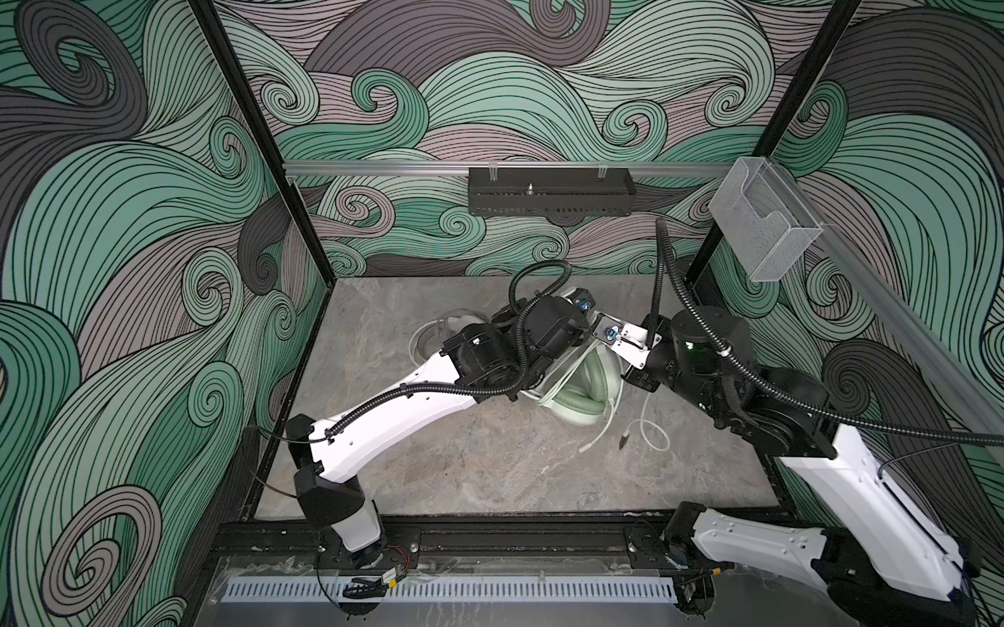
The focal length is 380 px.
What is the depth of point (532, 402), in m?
0.661
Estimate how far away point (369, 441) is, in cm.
41.2
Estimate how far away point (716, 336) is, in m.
0.370
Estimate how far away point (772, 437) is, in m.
0.370
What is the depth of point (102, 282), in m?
0.547
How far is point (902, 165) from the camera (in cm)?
63.7
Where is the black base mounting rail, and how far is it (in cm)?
(417, 545), 74.5 cm
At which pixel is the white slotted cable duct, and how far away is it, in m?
(639, 587), 0.712 m
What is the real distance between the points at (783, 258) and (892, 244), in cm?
17.0
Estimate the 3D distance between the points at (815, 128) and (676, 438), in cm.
74.7
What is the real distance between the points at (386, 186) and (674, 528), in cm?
101.7
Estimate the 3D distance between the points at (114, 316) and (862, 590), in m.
1.016
